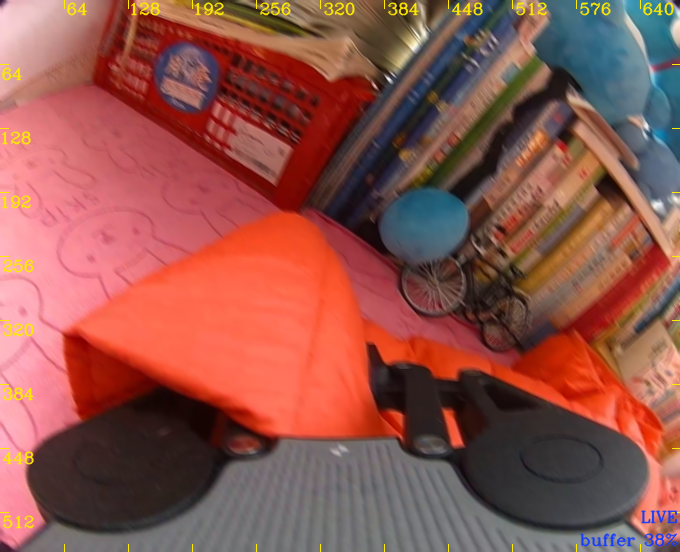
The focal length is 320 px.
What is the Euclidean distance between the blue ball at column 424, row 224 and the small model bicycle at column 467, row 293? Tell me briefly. 8.5 cm
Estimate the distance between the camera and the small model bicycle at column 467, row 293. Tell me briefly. Its depth is about 28.2 cm.
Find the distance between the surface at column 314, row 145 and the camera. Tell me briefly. I'd say 24.9 cm.
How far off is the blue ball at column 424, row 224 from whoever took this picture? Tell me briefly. The depth is 24.7 cm.
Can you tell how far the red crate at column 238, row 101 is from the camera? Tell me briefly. About 24.5 cm.
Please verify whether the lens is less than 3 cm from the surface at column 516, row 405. No.
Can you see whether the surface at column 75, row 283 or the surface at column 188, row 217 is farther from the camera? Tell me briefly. It would be the surface at column 188, row 217.
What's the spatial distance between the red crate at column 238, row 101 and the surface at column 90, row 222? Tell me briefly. Around 16.4 cm.
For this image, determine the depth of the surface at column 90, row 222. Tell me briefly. I'd say 16.8 cm.
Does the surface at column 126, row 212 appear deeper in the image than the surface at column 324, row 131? No.
